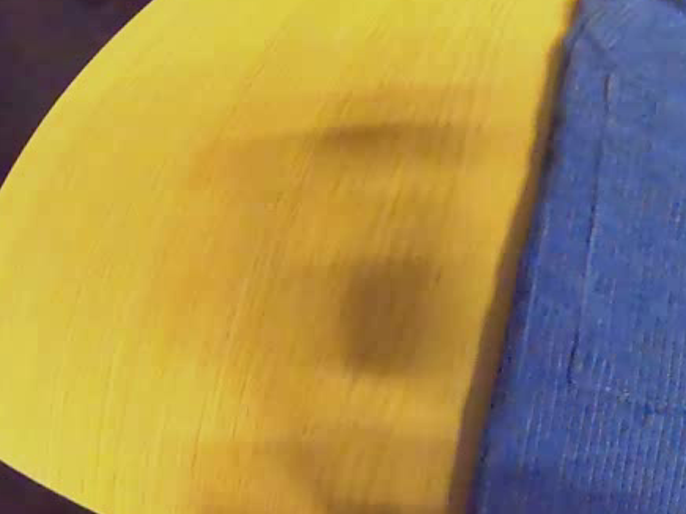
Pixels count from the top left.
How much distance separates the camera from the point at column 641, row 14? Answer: Approximately 185 mm.
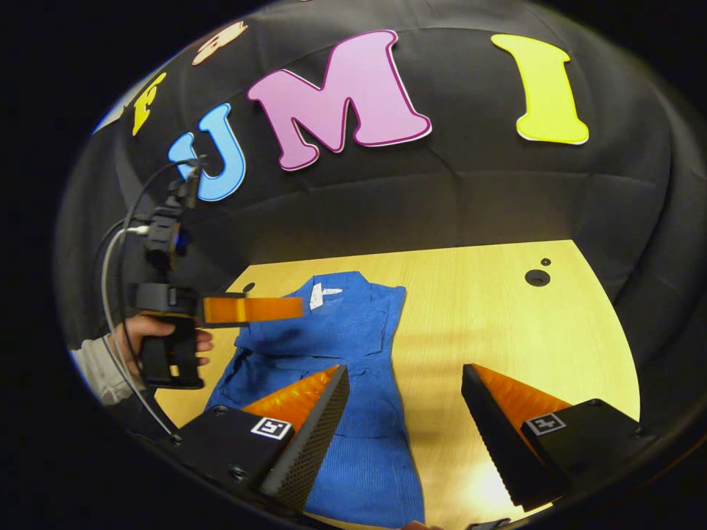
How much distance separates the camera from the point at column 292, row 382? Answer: Approximately 362 mm.
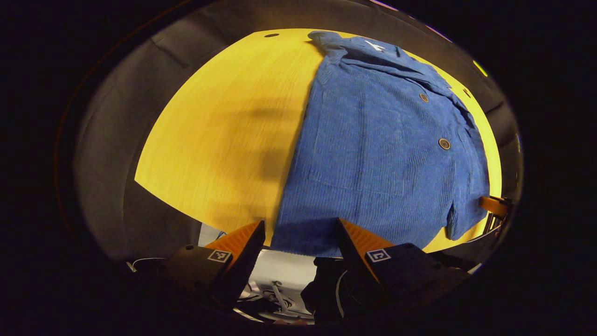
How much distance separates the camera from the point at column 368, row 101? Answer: Approximately 165 mm.
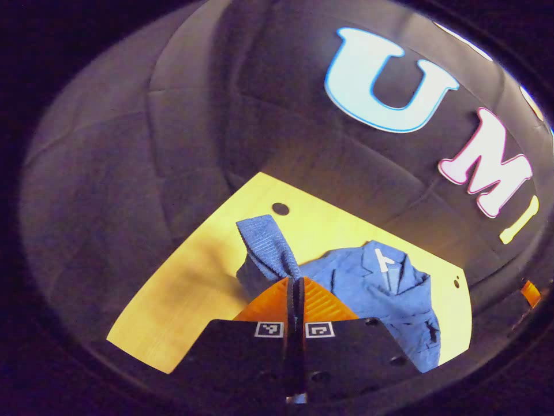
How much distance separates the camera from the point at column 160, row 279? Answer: Approximately 300 mm.
